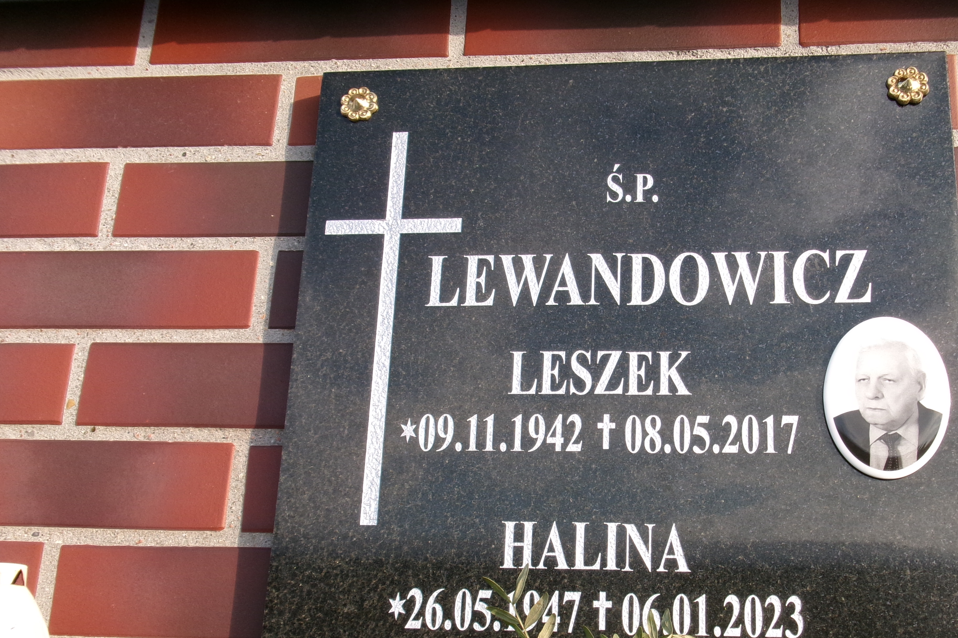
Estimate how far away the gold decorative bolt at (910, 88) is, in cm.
70.7
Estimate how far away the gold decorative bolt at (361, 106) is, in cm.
74.6
